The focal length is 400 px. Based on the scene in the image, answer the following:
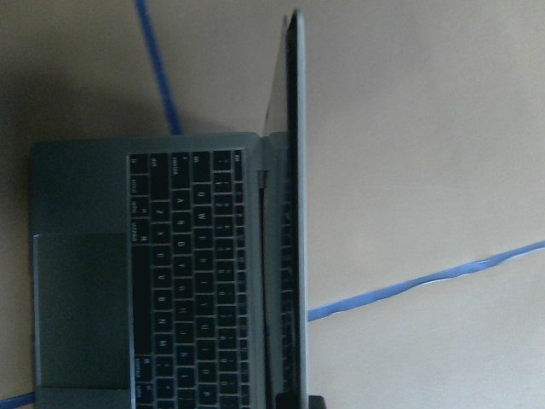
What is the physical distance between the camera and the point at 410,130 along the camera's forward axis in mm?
359

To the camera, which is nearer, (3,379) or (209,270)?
(209,270)

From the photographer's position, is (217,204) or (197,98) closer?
(217,204)

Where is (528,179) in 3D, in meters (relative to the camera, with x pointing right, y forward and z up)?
(0.230, 0.356, 0.025)

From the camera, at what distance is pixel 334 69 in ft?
1.189

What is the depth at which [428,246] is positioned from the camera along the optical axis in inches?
14.00

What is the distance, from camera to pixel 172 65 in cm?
36.5

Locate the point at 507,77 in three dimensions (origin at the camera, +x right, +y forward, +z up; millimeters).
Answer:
(213, 359, 117)

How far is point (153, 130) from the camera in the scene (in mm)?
363

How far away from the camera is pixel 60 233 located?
34.9 cm

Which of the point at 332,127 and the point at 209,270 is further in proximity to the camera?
the point at 332,127

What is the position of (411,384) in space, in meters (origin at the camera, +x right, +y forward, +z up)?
(0.124, 0.353, -0.159)

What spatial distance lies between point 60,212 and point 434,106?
0.348 meters

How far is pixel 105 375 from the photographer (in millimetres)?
341

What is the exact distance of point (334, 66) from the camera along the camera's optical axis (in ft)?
1.189

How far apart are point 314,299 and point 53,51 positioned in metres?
0.332

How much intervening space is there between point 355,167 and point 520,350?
8.65 inches

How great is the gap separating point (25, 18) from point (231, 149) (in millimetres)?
243

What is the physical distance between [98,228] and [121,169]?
55mm

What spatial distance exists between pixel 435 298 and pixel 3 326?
15.34 inches

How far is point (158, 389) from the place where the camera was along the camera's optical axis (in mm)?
314

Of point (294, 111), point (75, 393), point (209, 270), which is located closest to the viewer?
point (294, 111)

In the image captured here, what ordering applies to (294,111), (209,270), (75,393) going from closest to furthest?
(294,111) < (209,270) < (75,393)
